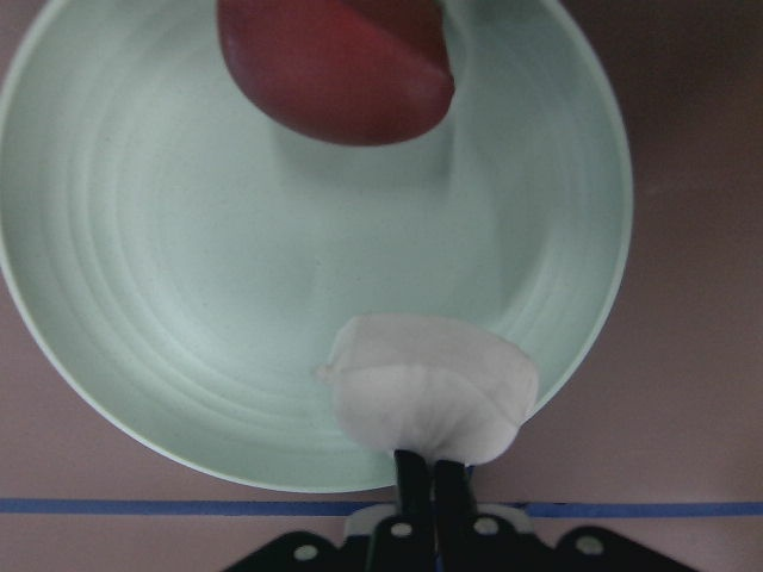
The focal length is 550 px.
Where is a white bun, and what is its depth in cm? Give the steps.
Location: (429, 400)
Edge pixels: (324, 365), (533, 410)
Span in pixels = sqrt((533 - 324)**2 + (410 - 365)**2) = 214 px
Actual span ~ 6.5 cm
Distance = focal length * actual span / span in pixels = 550 * 6.5 / 214 = 16.7 cm
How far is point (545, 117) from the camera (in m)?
0.173
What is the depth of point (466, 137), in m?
0.183
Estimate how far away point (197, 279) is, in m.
0.201
